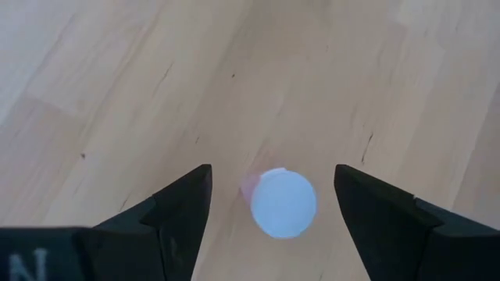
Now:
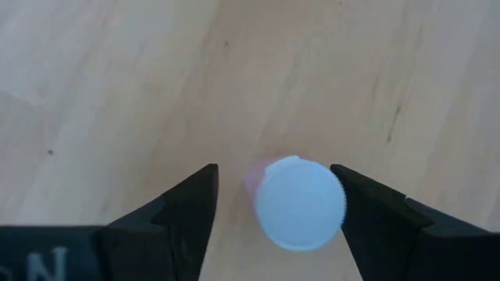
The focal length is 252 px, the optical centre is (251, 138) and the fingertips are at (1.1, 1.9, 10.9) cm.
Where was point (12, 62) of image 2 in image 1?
[60, 79]
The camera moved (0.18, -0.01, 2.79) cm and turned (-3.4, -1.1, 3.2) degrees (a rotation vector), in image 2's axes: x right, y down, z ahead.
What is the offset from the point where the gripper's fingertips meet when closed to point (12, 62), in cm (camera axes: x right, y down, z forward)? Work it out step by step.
Match in image 1: (60, 79)
Lens distortion: small
Corrected for the turn = (60, 79) rotated by (3.4, 1.1, -3.2) degrees = (61, 75)
Disparity in x = 61 − 12 = 49 px
Pixels from centre = 61 − 251 = -190 px
Depth = (focal length × move right − pixels from centre × move ahead) / disparity = (252 × 0.18 − (-190) × 2.79) / 49 = (45.36 − (-530.1)) / 49 = 575.46 / 49 = 11.7 cm
Right of the camera = (x − centre x) × depth / focal length = (12 − 251) × 11.7 / 252 = -11.1 cm
Down from the camera = (y − centre y) × depth / focal length = (62 − 138) × 11.7 / 252 = -3.5 cm
Offset = (right, down, depth) − fingertips = (-11.1, -3.5, 11.7) − (1.1, 1.9, 10.9) = (-12.2, -5.4, 0.8) cm
Would closing now pinch that exact spot? no
